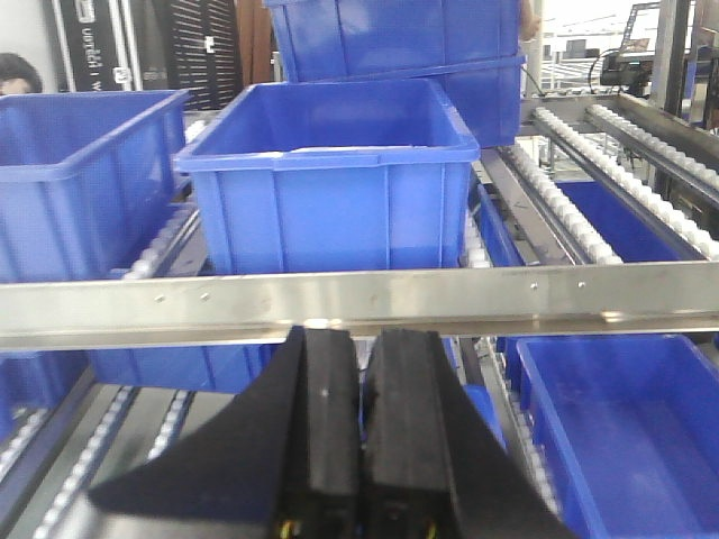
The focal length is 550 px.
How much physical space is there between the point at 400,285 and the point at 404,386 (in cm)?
57.7

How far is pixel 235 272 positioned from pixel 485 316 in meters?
0.318

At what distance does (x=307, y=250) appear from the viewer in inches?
26.95

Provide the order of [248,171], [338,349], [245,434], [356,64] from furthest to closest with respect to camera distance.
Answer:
[356,64]
[248,171]
[338,349]
[245,434]

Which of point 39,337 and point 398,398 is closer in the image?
point 398,398

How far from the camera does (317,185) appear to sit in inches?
25.26

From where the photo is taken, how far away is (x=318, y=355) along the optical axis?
0.357ft

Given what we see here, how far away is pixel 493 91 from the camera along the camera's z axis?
1055mm

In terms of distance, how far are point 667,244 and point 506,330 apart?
320 mm

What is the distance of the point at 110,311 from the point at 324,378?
66.2cm

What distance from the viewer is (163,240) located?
0.824 m

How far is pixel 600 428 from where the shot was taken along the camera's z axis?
1.173 meters

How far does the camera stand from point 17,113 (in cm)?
101.4

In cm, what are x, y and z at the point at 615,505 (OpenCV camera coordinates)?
(47.7, 47.2, 100.0)

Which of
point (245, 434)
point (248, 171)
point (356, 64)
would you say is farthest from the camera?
point (356, 64)

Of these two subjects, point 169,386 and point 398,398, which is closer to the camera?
point 398,398

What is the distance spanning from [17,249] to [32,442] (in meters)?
0.642

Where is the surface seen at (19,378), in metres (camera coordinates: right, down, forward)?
(-0.691, 0.285, 1.168)

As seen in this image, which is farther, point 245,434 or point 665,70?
point 665,70

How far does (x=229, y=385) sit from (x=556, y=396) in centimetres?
71.4

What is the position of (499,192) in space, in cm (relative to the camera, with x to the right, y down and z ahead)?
(24.1, -8.1, 88.6)

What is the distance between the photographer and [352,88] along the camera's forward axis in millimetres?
1033

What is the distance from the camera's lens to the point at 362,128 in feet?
3.488
